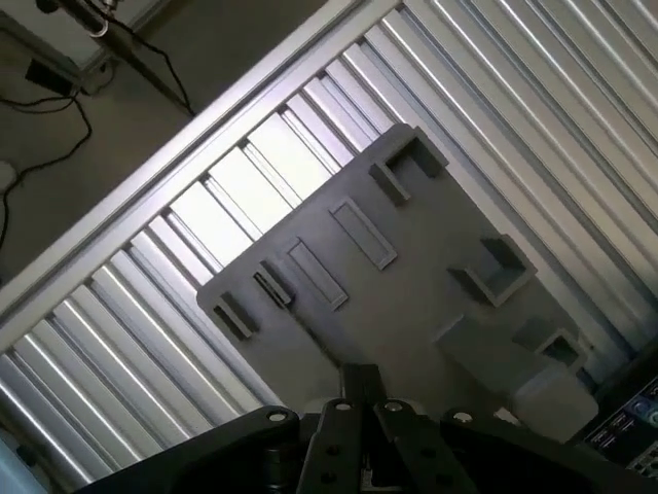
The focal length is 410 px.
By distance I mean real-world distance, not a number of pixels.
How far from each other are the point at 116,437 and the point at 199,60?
3.583 feet

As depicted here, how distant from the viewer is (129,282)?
0.31m

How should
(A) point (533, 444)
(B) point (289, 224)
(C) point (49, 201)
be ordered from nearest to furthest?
(A) point (533, 444), (B) point (289, 224), (C) point (49, 201)

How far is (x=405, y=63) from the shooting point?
311 mm

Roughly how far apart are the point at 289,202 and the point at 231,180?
1.84 inches

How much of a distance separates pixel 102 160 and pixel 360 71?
3.643ft

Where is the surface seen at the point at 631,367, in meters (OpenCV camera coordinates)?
(0.228, 0.087, 0.300)

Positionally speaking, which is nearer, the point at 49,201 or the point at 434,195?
the point at 434,195

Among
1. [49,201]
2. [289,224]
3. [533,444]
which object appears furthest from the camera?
[49,201]

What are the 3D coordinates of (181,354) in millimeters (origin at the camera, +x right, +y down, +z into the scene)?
(-112, 79, 308)

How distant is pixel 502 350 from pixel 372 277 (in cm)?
11.1

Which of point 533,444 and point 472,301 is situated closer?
point 533,444

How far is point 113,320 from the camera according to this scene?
308 mm

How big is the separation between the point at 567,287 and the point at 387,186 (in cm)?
16.5

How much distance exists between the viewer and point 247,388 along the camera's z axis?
0.31m

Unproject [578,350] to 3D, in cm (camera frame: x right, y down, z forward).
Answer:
(16.8, 6.6, 26.9)

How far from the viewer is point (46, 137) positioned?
1178 mm

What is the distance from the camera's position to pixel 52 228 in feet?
3.85

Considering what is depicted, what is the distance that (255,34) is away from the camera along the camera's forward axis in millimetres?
1133

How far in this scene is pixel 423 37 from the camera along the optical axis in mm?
314

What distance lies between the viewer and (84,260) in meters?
0.31

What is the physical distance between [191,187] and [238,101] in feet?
0.24
